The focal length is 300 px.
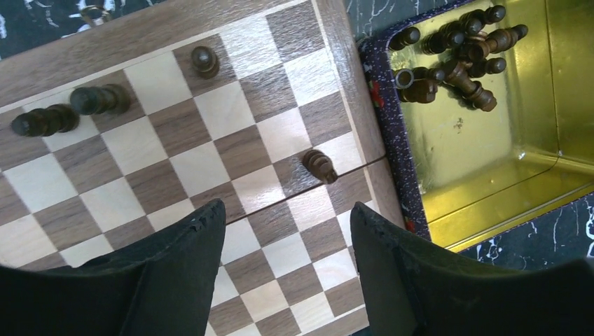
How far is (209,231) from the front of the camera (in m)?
0.118

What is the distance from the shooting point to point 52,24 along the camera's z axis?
187 mm

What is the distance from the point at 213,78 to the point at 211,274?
0.122 metres

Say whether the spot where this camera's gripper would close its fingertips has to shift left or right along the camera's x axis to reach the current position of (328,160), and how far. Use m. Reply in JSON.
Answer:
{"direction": "right", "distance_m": 0.026}

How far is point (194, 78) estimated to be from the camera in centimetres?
18.8

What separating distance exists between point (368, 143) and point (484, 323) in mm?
177

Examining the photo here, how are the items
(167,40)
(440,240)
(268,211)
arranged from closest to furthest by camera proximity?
(167,40)
(268,211)
(440,240)

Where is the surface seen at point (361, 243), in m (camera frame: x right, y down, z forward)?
(0.029, 0.030, 0.125)

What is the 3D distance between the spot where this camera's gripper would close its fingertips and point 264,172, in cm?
6.6

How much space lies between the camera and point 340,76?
205 millimetres

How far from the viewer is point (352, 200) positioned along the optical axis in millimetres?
230

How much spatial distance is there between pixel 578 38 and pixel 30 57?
1.227 feet

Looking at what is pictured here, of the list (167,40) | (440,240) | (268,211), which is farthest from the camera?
(440,240)

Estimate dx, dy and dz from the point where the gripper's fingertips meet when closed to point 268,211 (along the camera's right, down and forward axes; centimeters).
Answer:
(-1.4, 1.2, 7.0)

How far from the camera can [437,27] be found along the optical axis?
0.230 meters

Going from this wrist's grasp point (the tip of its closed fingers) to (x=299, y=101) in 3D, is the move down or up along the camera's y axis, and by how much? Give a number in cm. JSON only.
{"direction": "up", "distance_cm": 6.5}

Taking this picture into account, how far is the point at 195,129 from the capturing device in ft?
0.642

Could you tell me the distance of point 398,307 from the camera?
8.2 centimetres

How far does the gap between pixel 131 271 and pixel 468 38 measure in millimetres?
259

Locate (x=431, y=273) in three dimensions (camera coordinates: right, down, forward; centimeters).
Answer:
(3.0, 2.2, 6.3)

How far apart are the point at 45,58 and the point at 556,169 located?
401 mm

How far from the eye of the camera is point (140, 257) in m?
0.078

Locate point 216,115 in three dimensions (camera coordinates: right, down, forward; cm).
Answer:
(-4.9, -3.6, 19.6)

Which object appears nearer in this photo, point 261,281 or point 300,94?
point 300,94

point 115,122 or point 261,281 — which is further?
point 261,281

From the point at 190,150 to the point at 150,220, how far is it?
56mm

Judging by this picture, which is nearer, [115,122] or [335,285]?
[115,122]
